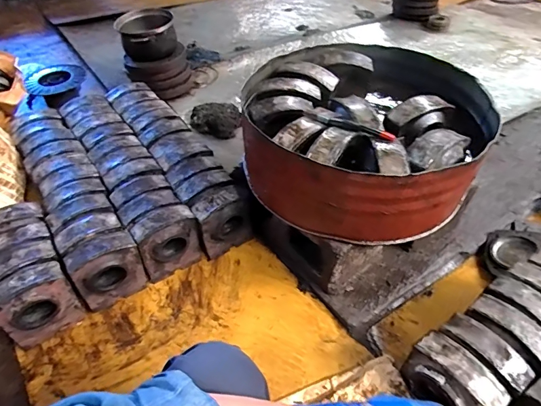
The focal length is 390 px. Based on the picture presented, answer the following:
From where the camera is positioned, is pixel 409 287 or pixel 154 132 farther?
pixel 154 132

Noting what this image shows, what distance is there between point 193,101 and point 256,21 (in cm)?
78.3

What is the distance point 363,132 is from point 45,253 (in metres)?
0.758

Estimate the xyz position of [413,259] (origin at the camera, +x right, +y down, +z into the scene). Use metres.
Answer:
(0.364, 0.145, 1.034)

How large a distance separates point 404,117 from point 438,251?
0.385 m

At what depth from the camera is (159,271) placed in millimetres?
992

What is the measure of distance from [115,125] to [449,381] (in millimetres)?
1087

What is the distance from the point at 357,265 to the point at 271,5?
175.2 centimetres

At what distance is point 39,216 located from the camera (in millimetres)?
945

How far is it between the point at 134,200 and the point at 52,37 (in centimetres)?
156.0

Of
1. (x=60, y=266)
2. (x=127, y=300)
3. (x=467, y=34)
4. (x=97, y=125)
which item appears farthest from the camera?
(x=467, y=34)

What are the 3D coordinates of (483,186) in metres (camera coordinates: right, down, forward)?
(0.617, -0.048, 1.192)

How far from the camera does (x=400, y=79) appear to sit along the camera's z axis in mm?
1041

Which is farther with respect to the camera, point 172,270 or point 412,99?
point 172,270

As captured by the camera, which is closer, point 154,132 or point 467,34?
point 154,132

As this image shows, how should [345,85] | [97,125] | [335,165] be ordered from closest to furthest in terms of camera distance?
[335,165]
[345,85]
[97,125]

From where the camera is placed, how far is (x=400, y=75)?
3.411 feet

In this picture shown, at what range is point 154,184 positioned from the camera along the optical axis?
40.23 inches

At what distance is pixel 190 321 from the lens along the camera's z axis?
3.062 feet

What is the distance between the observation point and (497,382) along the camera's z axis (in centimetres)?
70.0

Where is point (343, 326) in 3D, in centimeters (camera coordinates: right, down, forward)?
(16.7, 28.7, 92.9)

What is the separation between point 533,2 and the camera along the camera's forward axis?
2260 mm

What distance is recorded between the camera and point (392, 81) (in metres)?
1.047
